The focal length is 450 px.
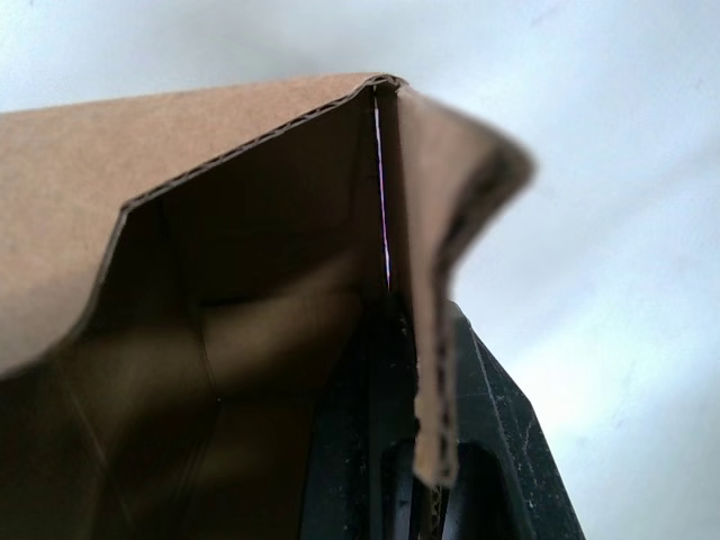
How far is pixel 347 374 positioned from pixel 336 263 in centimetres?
4.3

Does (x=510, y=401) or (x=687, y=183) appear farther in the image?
(x=687, y=183)

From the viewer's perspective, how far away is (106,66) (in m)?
0.140

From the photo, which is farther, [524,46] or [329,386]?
[524,46]

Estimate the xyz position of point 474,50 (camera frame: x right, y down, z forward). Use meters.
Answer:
(0.037, -0.070, 0.145)

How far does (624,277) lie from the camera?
6.37 inches

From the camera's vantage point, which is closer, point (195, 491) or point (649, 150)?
point (195, 491)

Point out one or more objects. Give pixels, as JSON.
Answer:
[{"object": "box", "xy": [433, 326]}]

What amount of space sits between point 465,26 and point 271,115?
0.106m

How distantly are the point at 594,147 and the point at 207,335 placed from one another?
13.9 cm

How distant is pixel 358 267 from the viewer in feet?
0.360

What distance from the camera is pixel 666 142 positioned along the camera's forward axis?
0.153 m

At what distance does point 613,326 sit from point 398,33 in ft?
0.423

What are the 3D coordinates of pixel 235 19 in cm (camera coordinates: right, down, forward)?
(-4.0, -7.8, 14.0)

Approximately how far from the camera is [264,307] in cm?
11.5

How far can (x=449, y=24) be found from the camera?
14.3 centimetres

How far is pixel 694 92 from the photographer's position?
150mm

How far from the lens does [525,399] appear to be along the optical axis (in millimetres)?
69
